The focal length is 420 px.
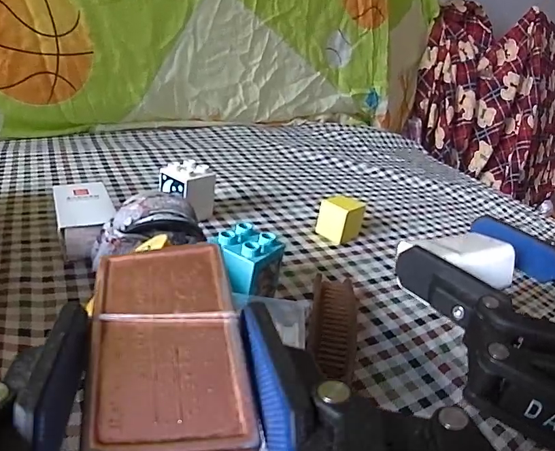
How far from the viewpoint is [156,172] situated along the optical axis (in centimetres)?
40.4

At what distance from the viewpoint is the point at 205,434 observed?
8.5 cm

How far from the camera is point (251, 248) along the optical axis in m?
0.21

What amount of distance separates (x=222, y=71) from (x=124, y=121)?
155 mm

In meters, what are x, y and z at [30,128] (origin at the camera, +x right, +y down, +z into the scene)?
(-0.296, -0.120, 0.431)

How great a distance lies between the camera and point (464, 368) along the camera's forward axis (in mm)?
212

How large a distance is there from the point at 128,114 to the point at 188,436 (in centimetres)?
48.5

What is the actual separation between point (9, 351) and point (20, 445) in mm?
120

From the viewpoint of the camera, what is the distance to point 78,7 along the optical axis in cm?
38.9

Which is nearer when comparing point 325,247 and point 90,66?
point 325,247

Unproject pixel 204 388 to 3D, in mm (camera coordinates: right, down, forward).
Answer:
(-16, 39, 94)

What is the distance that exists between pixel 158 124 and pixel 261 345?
486 mm

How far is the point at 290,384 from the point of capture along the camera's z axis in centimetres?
8.5

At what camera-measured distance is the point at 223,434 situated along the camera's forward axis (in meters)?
0.09

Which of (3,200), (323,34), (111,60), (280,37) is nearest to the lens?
(3,200)

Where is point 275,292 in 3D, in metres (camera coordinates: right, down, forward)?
(0.000, 0.041, 0.251)

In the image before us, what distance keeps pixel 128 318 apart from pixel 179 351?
0.060ft

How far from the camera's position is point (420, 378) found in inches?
7.93

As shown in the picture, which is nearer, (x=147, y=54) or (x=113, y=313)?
(x=113, y=313)

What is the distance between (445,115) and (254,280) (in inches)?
29.81

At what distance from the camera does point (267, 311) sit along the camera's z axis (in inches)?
4.47

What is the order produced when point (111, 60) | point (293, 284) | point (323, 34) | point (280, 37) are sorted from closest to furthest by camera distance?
point (293, 284) → point (111, 60) → point (280, 37) → point (323, 34)

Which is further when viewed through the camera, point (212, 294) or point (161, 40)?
point (161, 40)
